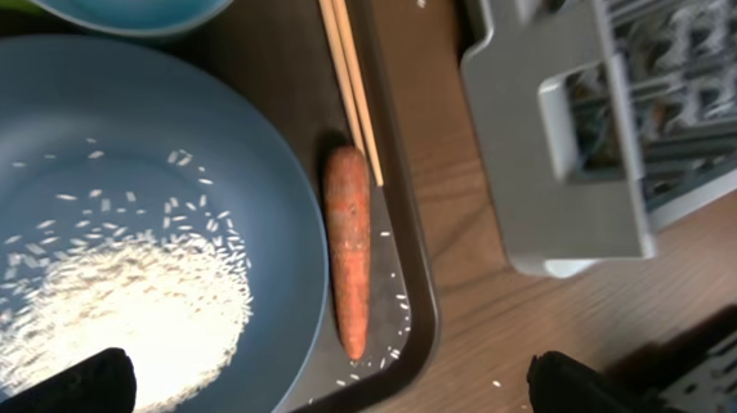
> The light-blue bowl at (x=129, y=14) remains still. In the picture, must the carrot travel down or up to get to it?
(a) up
(b) down
(a) up
> In this wrist camera shot, should the light-blue bowl at (x=129, y=14) be moved to the right or to the left to line up with the gripper?
(a) right
(b) left
(a) right
> Would a person carrying the carrot over to the light-blue bowl at (x=129, y=14) have to move it toward the right or the left side of the photo?
(a) right
(b) left
(b) left
